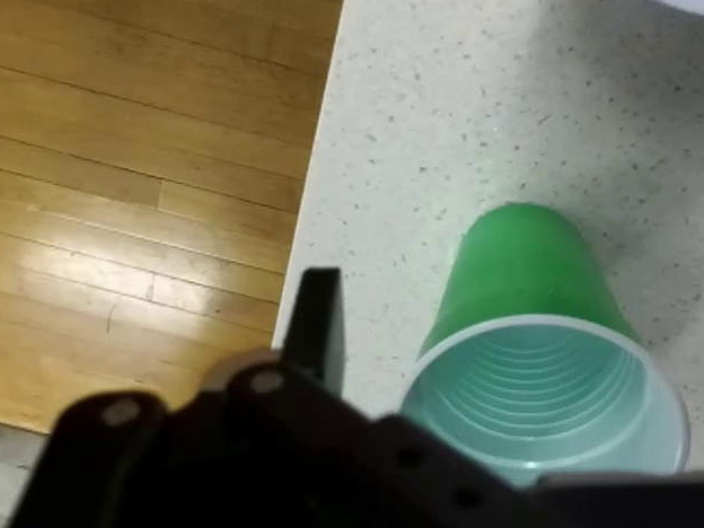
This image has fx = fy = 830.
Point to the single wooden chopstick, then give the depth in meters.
There isn't a single wooden chopstick in this view.
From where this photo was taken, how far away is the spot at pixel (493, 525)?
0.082 meters
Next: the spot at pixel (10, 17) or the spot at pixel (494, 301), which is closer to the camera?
The spot at pixel (494, 301)
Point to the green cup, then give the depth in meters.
(525, 274), 0.260 meters
